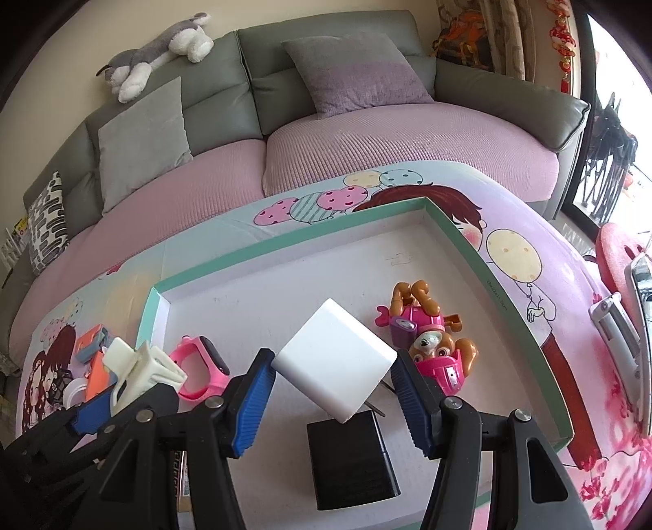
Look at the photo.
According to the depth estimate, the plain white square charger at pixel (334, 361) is 102 millimeters from the camera.
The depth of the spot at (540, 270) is 168 millimeters.
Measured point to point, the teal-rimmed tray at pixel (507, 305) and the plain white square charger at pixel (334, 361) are 125 millimeters apart.
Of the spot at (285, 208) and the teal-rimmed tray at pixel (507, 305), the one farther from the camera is the spot at (285, 208).
